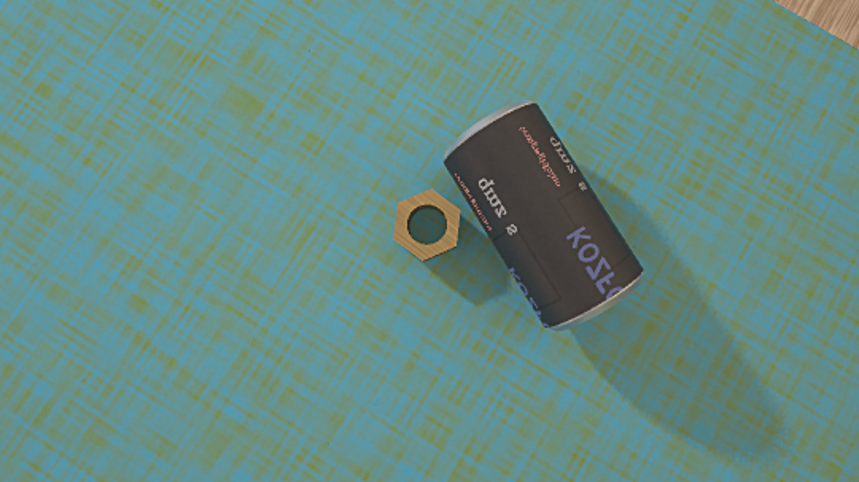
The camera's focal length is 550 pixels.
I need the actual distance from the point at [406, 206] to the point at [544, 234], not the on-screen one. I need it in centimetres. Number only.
9.1

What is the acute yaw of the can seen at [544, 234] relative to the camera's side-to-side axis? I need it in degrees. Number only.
59

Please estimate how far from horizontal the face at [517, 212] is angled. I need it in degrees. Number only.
29

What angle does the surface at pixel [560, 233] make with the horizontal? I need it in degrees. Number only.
5

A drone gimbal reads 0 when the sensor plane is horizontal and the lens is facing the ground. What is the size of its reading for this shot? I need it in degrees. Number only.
5

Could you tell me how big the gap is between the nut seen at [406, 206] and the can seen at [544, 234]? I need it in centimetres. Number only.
0.7

